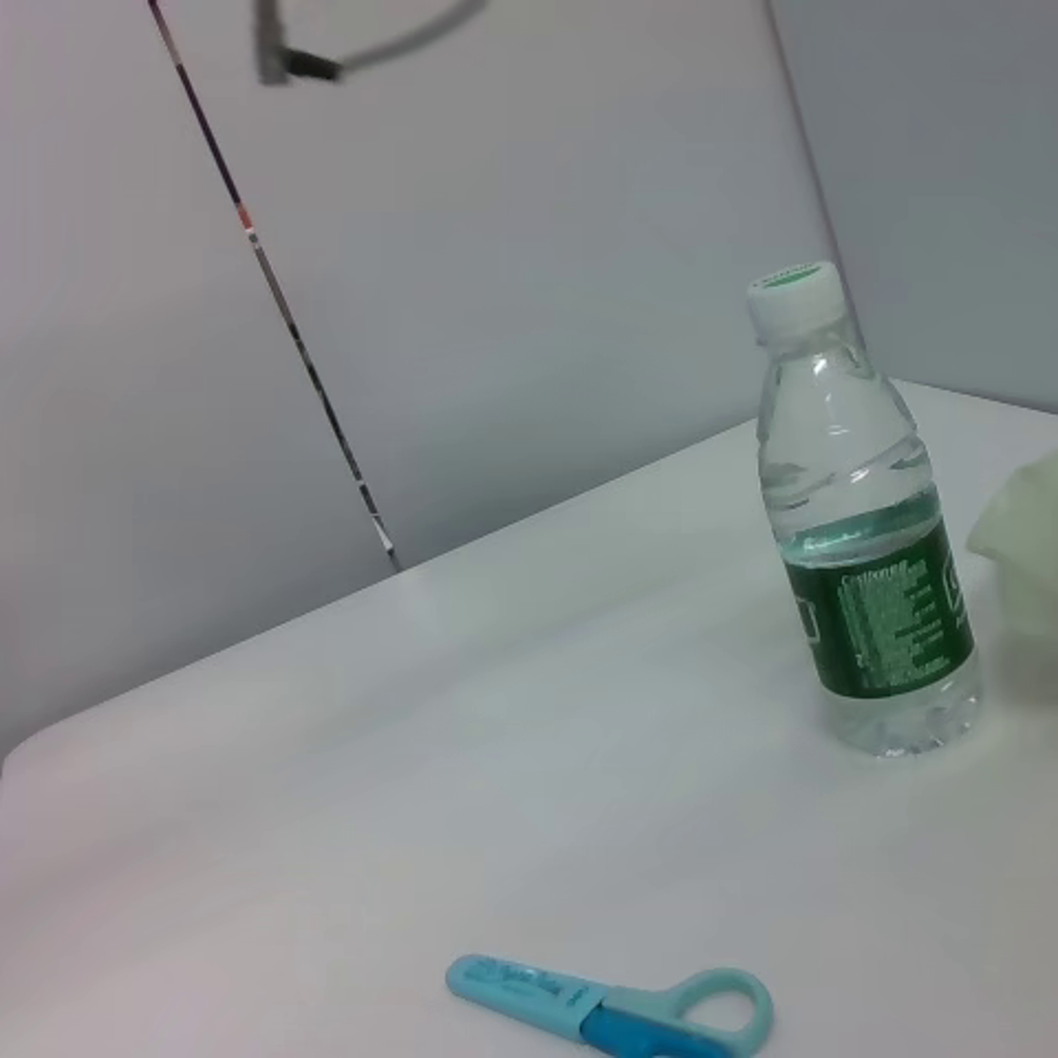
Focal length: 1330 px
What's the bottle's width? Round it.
~0.06 m.
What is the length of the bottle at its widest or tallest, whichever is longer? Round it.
~0.18 m.
